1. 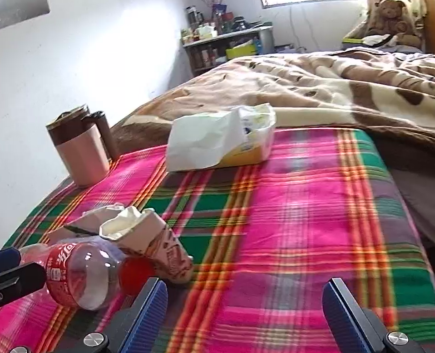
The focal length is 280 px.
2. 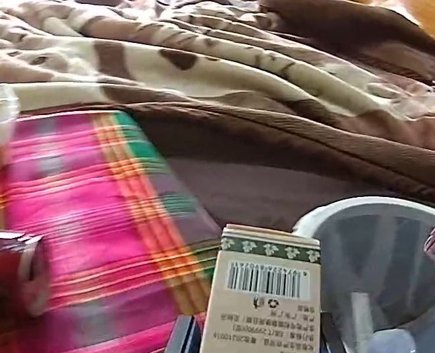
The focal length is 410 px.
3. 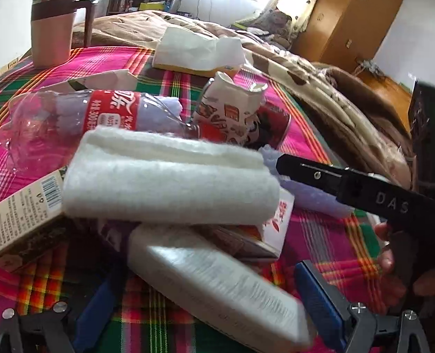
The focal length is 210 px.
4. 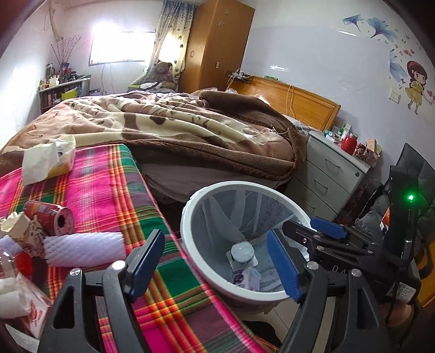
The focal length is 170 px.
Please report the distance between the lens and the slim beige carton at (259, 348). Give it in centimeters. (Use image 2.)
9.3
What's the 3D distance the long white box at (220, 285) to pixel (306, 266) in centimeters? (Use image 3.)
5.0
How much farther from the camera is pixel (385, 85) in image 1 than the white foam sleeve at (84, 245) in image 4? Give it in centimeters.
53.9
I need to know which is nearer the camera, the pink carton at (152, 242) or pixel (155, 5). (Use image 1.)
pink carton at (152, 242)
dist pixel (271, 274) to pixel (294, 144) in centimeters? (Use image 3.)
17.7
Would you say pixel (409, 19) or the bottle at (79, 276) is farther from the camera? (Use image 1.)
pixel (409, 19)
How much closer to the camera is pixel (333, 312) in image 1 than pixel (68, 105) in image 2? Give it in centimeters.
49.0
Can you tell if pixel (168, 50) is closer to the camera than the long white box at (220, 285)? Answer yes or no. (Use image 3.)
No.
